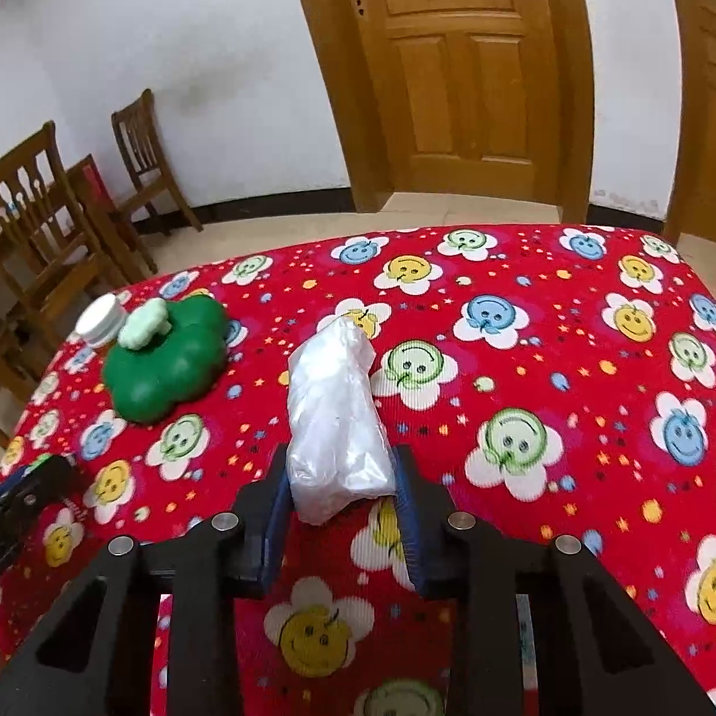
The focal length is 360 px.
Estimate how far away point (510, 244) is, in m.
0.208
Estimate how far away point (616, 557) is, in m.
0.085
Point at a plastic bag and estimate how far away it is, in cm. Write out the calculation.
Pixel: (335, 422)
Edge pixels: (289, 427), (377, 413)
Apparent size = sqrt((377 - 289)^2 + (427 - 413)^2) = 89 px
Real size ≈ 2.9 cm
Depth = focal length * real size / apparent size = 360 * 2.9 / 89 = 11.7 cm
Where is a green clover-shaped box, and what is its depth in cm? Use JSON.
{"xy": [166, 364], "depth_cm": 17.7}
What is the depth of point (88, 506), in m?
0.149
